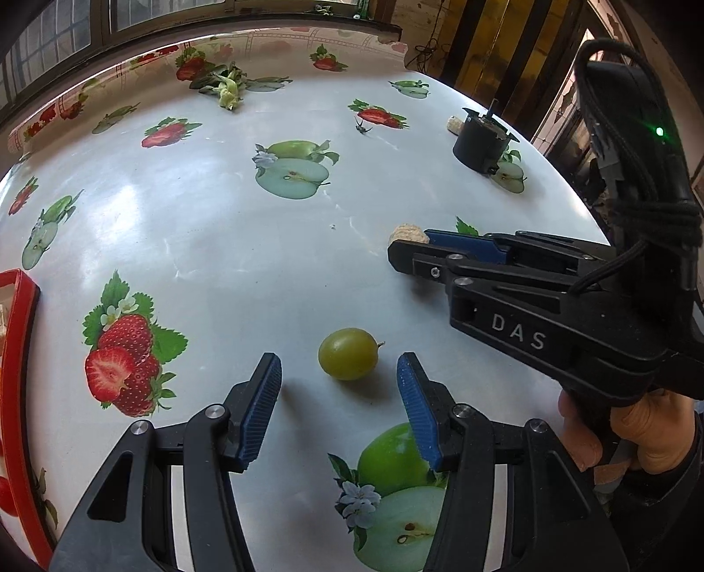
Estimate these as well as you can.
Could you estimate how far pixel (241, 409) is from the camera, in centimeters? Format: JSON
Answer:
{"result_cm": 7.8}
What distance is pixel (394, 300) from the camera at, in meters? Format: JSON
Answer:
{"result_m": 0.161}
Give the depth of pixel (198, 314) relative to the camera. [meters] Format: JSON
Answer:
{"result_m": 0.137}
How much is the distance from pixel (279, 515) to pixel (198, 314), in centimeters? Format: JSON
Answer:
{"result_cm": 11.4}
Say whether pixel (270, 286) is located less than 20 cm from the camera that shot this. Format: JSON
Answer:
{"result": true}
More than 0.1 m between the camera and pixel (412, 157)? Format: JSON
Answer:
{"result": true}
